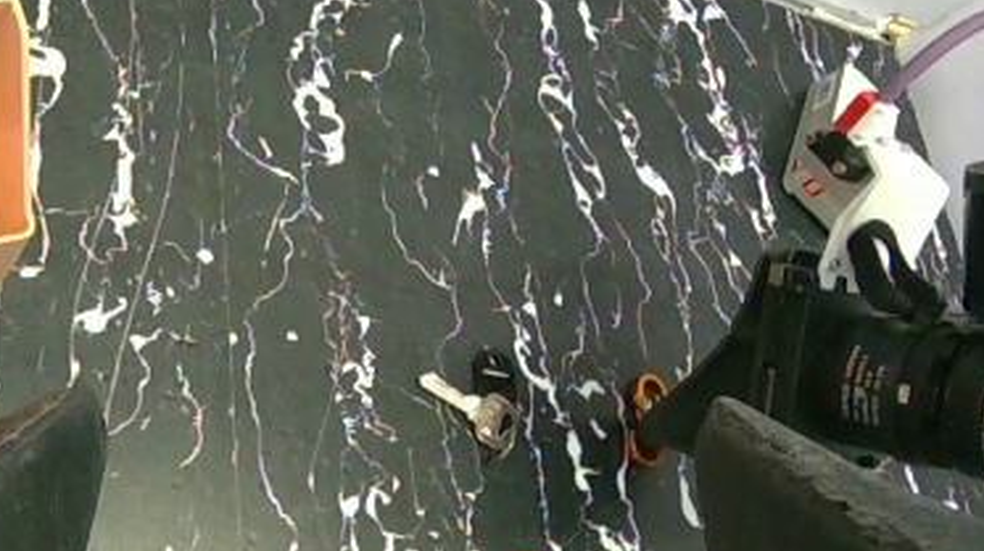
### Suppose the white plug seen at (866, 175) gets towed away from the silver key seen at (465, 407). Which side of the white plug seen at (866, 175) is at the front, left or right?
A) right
B) left
A

### Would cropping away the left half of the photo leave the white plug seen at (866, 175) in it?
A) yes
B) no
A

### If a scanner read this picture from top to bottom, which of the silver key seen at (465, 407) or the white plug seen at (866, 175) would get scanned last?
A) the white plug
B) the silver key
B

